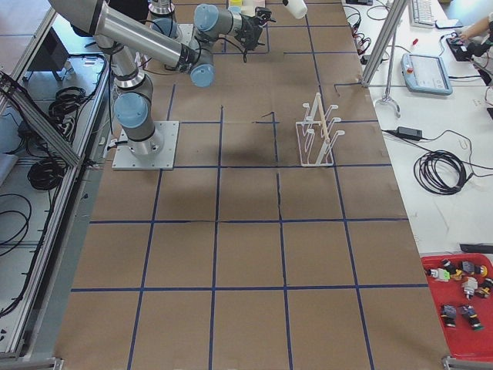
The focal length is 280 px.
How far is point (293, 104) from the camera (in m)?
1.35
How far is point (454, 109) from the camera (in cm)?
142.4
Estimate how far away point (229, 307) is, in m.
0.92
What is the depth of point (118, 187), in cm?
113.2
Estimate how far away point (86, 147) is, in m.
2.10
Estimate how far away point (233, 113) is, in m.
1.32
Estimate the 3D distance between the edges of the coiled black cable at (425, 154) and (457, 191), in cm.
20.2
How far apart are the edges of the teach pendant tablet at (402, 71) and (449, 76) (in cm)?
24.2
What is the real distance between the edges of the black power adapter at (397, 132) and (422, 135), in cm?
11.4
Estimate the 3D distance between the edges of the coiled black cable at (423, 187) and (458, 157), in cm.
22.9
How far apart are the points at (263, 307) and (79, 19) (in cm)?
96.6
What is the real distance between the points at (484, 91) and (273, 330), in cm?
159.4
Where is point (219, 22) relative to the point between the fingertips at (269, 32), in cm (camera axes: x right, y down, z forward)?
-17.3, 7.1, -19.7
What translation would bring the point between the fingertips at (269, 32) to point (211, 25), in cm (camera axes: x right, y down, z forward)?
-20.0, 8.4, -20.4
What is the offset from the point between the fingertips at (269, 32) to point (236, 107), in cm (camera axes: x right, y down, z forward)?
-13.4, 22.8, 24.1
